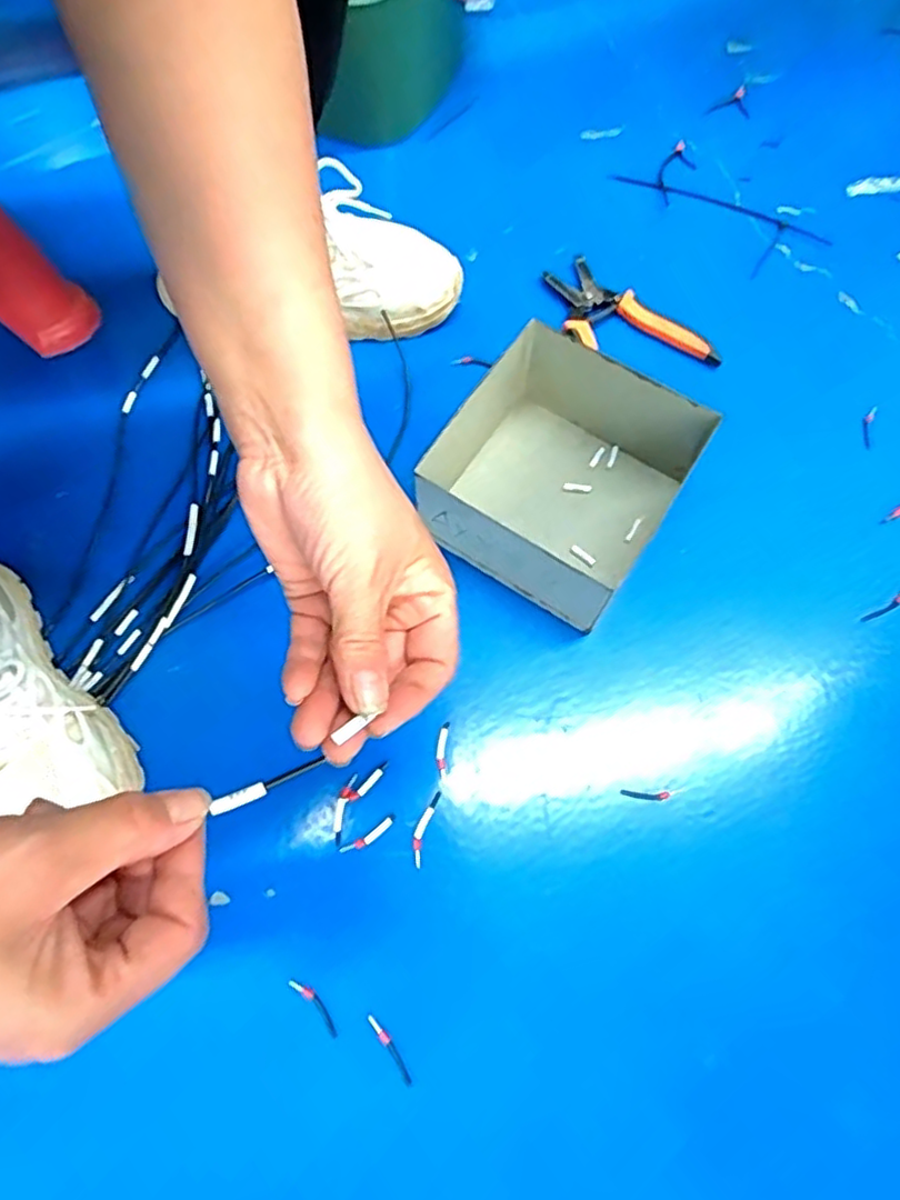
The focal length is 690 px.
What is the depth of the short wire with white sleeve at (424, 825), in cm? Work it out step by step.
Edges: (438, 790), (415, 868)
Actual size ≈ 5.4 cm
Apparent size = √((438 - 415)² + (868 - 790)²) = 81 px
Distance = focal length · actual size / apparent size = 690 · 5.4 / 81 = 46.0 cm
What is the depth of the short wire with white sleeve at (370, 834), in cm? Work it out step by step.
Edges: (342, 853), (393, 818)
Actual size ≈ 4.2 cm
Apparent size = √((393 - 342)² + (853 - 818)²) = 62 px
Distance = focal length · actual size / apparent size = 690 · 4.2 / 62 = 46.7 cm
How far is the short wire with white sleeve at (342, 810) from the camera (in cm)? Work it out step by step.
Edges: (355, 773), (335, 846)
Actual size ≈ 5.1 cm
Apparent size = √((355 - 335)² + (846 - 773)²) = 76 px
Distance = focal length · actual size / apparent size = 690 · 5.1 / 76 = 46.3 cm
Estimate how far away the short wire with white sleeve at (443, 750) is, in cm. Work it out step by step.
Edges: (444, 724), (441, 785)
Actual size ≈ 4.3 cm
Apparent size = √((444 - 441)² + (785 - 724)²) = 61 px
Distance = focal length · actual size / apparent size = 690 · 4.3 / 61 = 48.6 cm
